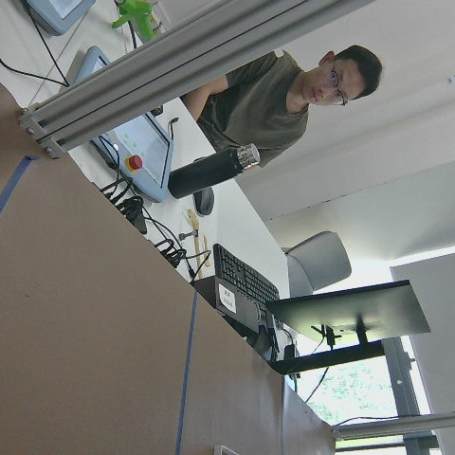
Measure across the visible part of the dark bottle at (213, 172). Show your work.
Actual size ≈ 6.7 cm
Edge pixels: (207, 156), (218, 182)
Size in pixels = √((218 − 207)² + (182 − 156)²) = 28 px
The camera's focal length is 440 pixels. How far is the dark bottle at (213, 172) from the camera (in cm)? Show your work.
Depth = focal length × actual size / size in pixels = 440 × 6.7 / 28 = 105.3 cm
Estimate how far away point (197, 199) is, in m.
1.18
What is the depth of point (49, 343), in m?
0.49
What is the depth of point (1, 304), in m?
0.45
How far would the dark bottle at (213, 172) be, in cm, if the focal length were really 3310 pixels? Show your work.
Depth = focal length × actual size / size in pixels = 3310 × 6.7 / 28 = 792.0 cm
